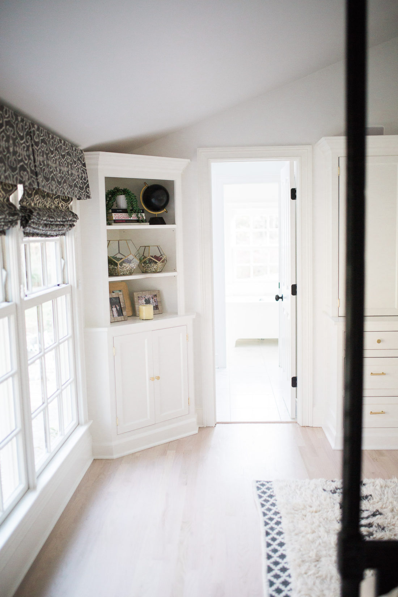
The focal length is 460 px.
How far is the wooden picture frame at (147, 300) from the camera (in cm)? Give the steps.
Edge pixels: (134, 304), (161, 301)
Physical span ≈ 21.2 cm
Span in the image = √((161 − 134)² + (304 − 301)²) = 27 px
Distance = focal length × physical span / span in the image = 460 × 21.2 / 27 = 361.2 cm
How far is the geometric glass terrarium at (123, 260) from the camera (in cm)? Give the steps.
Edge pixels: (122, 239), (122, 275)
Physical span ≈ 27.3 cm
Span in the image = 275 − 239 = 36 px
Distance = focal length × physical span / span in the image = 460 × 27.3 / 36 = 348.8 cm
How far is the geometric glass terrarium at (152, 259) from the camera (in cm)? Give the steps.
Edge pixels: (139, 259), (166, 259)
Physical span ≈ 21.6 cm
Span in the image = 166 − 139 = 27 px
Distance = focal length × physical span / span in the image = 460 × 21.6 / 27 = 368.0 cm
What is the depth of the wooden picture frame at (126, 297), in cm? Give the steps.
Edge pixels: (119, 281), (128, 316)
Physical span ≈ 28.6 cm
Span in the image = √((128 − 119)² + (316 − 281)²) = 36 px
Distance = focal length × physical span / span in the image = 460 × 28.6 / 36 = 365.4 cm
